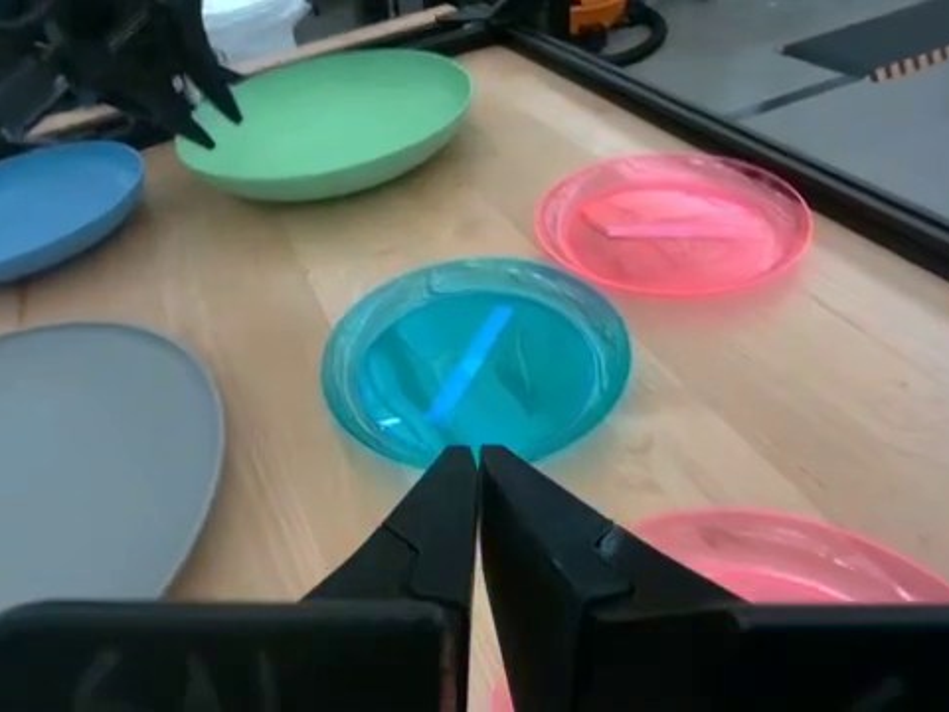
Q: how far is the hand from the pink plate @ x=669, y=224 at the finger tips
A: Distance is 34.9 cm.
